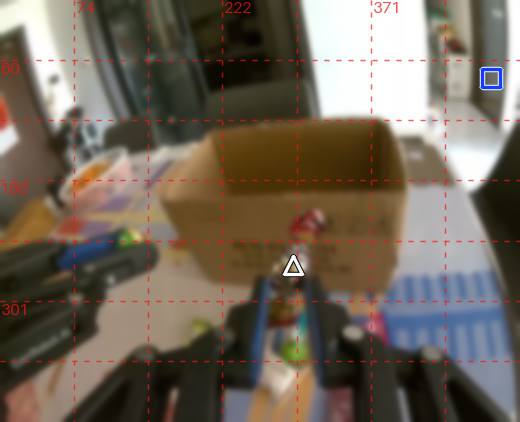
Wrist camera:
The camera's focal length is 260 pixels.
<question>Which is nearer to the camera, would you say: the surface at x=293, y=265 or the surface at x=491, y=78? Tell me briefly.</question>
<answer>It looks like the surface at x=293, y=265 is nearer.</answer>
